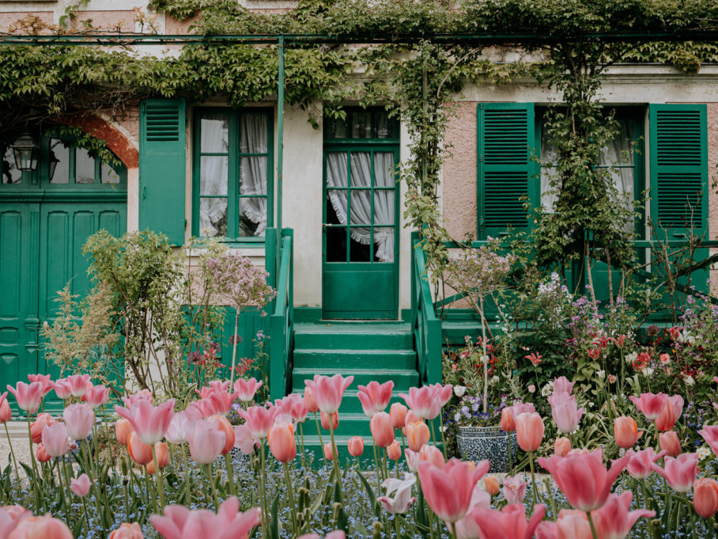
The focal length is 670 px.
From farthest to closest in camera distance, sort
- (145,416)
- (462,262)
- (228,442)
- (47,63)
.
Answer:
(47,63)
(462,262)
(228,442)
(145,416)

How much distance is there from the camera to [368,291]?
293 inches

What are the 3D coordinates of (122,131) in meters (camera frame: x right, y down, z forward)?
(-2.58, -1.51, 7.39)

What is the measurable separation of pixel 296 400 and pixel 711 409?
13.8 feet

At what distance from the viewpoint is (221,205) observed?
24.8ft

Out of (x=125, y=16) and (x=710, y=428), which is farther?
(x=125, y=16)

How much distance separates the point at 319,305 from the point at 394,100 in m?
2.27

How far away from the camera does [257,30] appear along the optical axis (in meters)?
7.21

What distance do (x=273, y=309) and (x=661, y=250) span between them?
144 inches

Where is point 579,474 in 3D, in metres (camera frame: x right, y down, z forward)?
(0.30, 0.27, 0.90)

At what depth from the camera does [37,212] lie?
7474mm

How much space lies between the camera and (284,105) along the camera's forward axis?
291 inches

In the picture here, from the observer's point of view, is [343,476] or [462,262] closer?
[343,476]

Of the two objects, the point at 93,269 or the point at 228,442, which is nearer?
the point at 228,442

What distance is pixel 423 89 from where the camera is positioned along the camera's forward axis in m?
6.42

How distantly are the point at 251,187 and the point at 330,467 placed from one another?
525cm

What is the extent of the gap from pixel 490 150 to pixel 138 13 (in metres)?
4.12

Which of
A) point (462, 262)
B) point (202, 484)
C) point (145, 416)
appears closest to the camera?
point (145, 416)

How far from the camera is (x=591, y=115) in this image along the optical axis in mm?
6309

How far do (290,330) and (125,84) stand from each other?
3295mm

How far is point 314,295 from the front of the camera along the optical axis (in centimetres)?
727

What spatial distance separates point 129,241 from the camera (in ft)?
20.0

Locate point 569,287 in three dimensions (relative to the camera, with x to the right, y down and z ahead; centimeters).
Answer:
(208, 18, 664)
